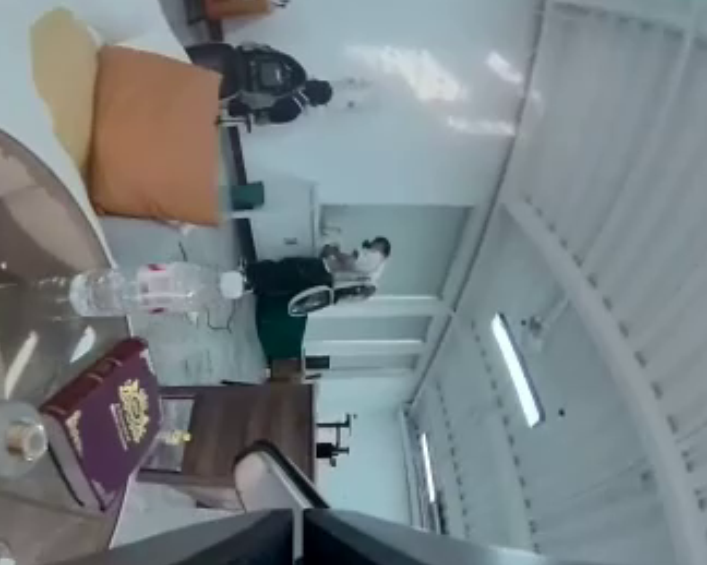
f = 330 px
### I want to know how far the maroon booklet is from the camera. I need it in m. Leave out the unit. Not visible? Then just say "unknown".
0.34

